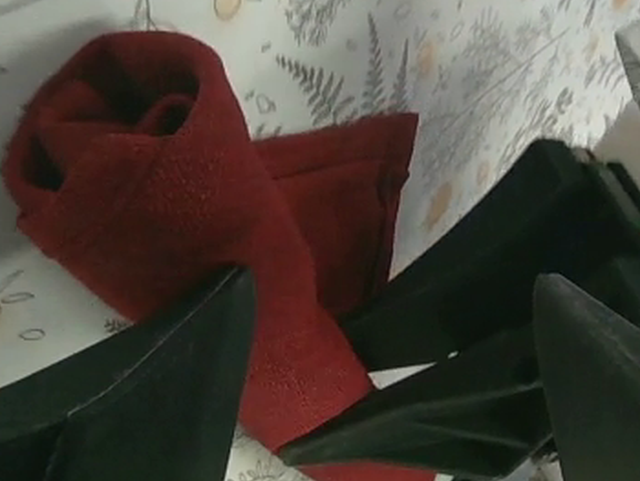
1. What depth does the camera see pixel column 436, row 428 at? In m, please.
0.226 metres
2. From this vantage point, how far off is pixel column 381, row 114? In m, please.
0.250 metres
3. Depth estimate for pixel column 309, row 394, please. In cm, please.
21.0 centimetres
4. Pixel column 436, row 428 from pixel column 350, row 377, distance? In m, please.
0.033 metres
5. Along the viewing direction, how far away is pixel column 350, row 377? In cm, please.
22.0 centimetres
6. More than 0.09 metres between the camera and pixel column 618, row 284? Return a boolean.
true
